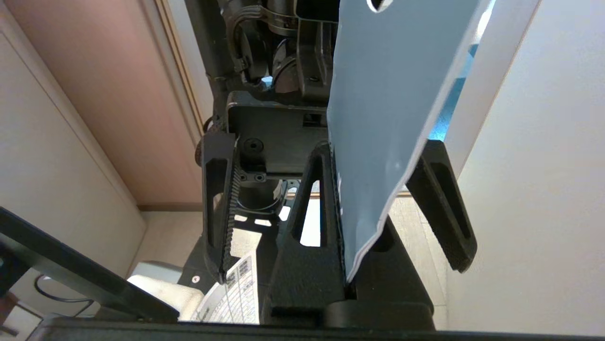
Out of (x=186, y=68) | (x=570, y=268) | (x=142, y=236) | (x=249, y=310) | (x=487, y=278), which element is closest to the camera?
(x=249, y=310)

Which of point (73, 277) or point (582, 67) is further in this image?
point (582, 67)

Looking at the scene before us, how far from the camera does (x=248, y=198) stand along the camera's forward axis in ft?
1.722

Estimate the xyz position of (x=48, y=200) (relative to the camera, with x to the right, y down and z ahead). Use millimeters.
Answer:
(-737, 82, 882)

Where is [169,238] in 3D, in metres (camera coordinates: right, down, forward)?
(-0.524, 0.261, 1.201)

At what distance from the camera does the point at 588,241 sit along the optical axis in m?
0.407

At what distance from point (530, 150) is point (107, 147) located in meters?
1.211

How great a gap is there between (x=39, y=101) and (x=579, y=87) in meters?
1.257

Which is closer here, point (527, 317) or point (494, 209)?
point (527, 317)

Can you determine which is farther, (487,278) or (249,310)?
(487,278)

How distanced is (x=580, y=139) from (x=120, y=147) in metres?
1.198

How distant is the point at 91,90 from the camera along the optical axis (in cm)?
91.1

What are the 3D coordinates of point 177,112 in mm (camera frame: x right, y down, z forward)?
(-390, -183, 950)

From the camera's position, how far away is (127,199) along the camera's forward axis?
3.826ft

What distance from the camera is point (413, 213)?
3.946 ft

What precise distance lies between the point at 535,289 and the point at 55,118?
1.253m

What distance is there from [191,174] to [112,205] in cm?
30.0

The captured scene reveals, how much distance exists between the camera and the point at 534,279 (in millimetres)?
514

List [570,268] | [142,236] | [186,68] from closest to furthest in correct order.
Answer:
[570,268], [186,68], [142,236]

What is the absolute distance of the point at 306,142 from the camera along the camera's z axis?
0.647 ft

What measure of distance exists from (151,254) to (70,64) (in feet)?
2.279

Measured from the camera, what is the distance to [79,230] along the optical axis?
96.9 centimetres

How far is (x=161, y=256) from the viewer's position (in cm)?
115.1
